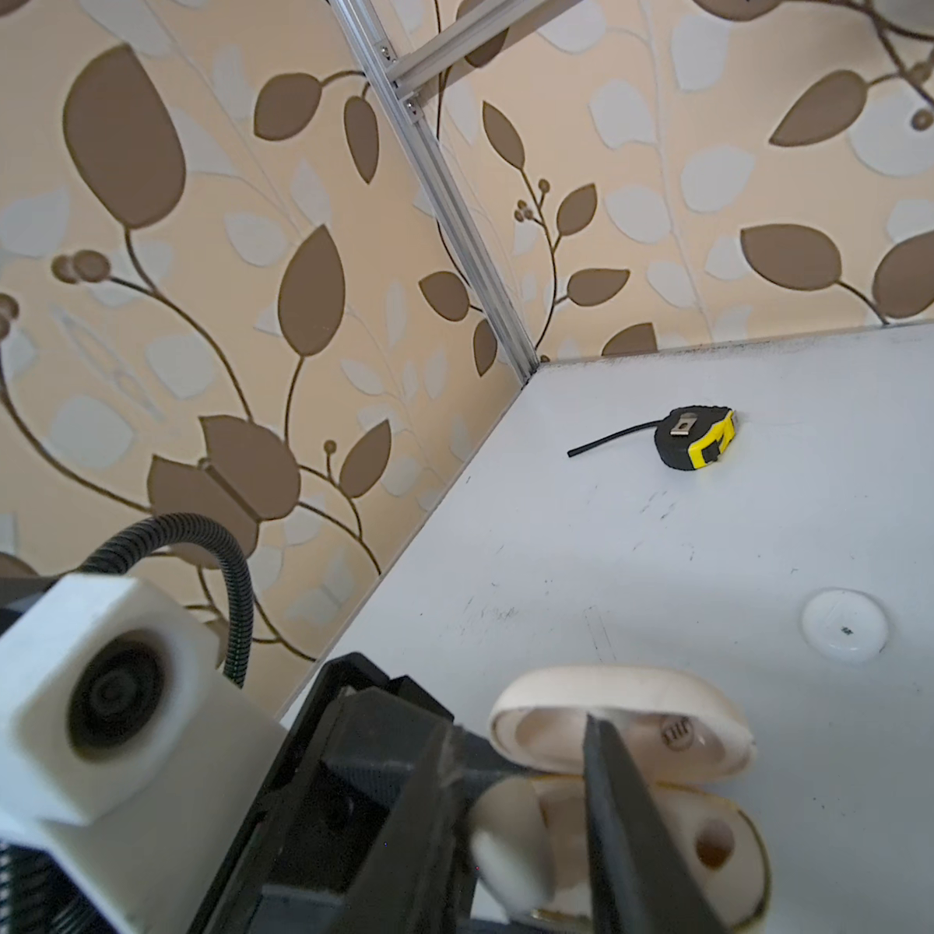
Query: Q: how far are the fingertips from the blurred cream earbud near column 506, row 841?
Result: approximately 1.5 centimeters
